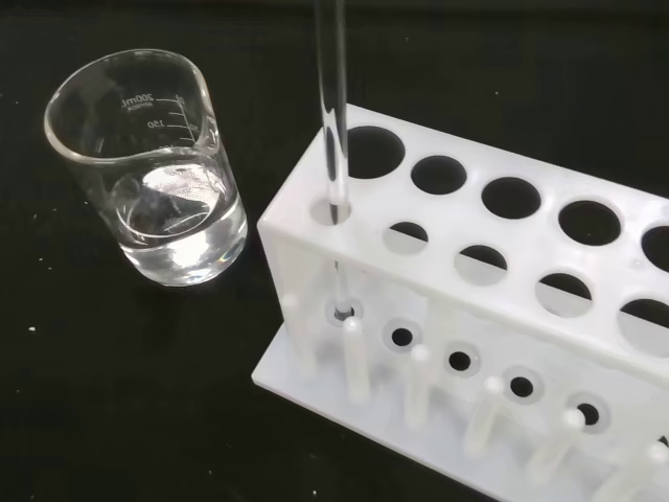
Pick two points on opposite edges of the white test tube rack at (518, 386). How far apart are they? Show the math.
Real size ≈ 13.2 cm
Edges: (432, 467), (524, 157)
Size in the image = √((524 − 432)² + (467 − 157)²) = 323 px
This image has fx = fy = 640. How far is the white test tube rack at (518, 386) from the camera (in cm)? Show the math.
Depth = focal length × real size / size in the image = 640 × 13.2 / 323 = 26.2 cm
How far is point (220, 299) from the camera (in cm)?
32.4
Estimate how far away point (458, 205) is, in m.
0.235
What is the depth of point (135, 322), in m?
0.320
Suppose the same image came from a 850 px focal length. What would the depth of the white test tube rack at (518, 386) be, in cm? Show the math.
Depth = focal length × real size / size in the image = 850 × 13.2 / 323 = 34.7 cm
